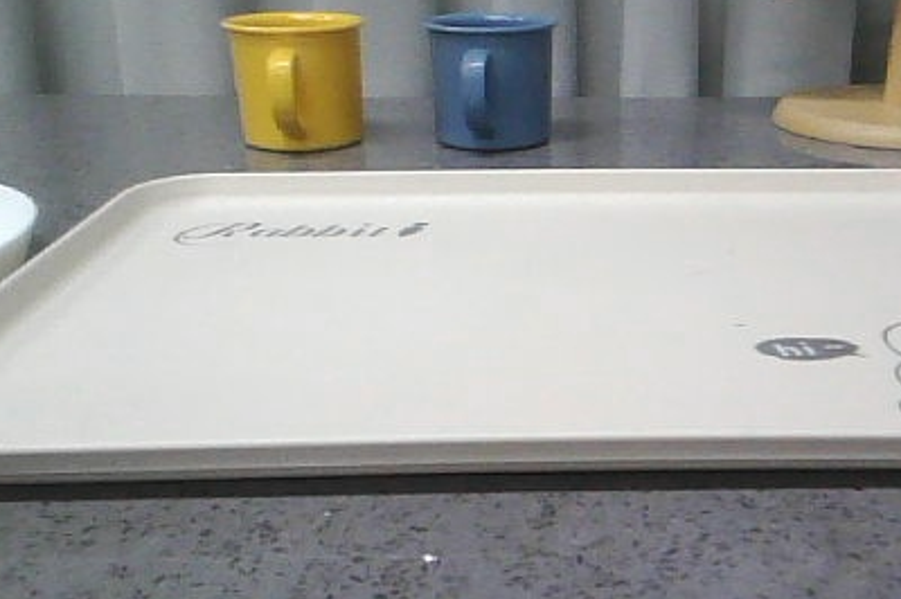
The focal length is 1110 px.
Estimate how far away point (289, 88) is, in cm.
57.7
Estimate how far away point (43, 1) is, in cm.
81.5
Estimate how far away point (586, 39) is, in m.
0.82
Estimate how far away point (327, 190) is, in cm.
50.3
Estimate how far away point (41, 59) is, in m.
0.82
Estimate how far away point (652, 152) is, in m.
0.79
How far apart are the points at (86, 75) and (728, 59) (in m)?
0.48
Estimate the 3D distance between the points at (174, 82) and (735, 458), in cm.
63.8
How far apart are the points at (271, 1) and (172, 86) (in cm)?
10.7
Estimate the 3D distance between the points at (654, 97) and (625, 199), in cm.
29.2
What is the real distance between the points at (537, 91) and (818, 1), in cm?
25.2
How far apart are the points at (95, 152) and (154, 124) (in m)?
0.11
